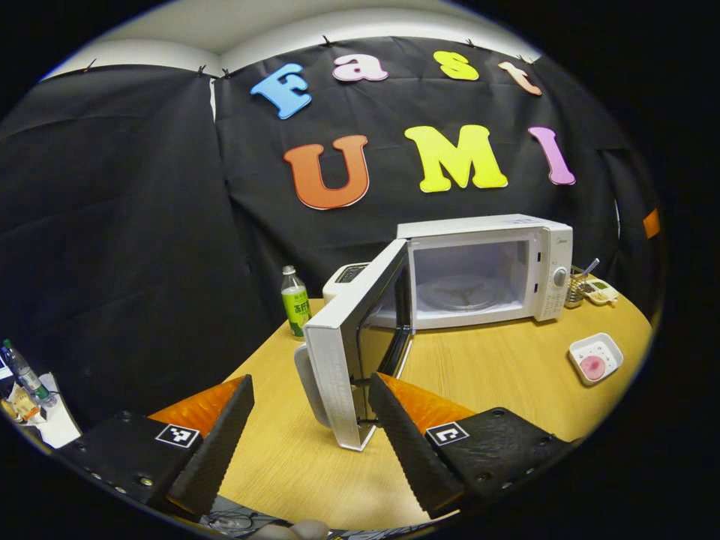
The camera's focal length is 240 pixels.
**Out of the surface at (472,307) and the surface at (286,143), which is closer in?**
the surface at (472,307)

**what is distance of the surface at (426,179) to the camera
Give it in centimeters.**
73.1 cm

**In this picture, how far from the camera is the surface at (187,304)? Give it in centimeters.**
61.7 cm

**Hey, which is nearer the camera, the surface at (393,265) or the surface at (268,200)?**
the surface at (393,265)

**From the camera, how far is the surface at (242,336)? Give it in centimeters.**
78.4 cm

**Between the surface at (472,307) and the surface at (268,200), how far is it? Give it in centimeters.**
73.1 cm

